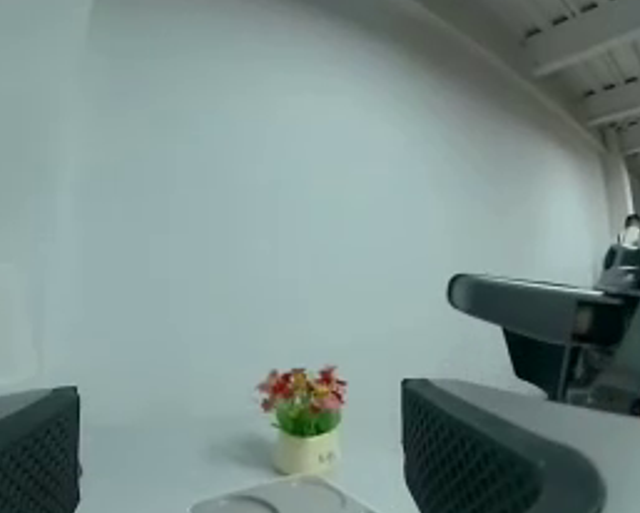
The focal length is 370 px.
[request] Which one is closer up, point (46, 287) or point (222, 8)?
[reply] point (46, 287)
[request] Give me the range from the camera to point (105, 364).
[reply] 3.2 ft
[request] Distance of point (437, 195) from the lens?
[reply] 6.4 ft
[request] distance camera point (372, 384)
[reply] 5.3 ft
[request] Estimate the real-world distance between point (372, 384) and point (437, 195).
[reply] 3.2 ft
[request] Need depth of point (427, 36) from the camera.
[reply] 6.7 ft
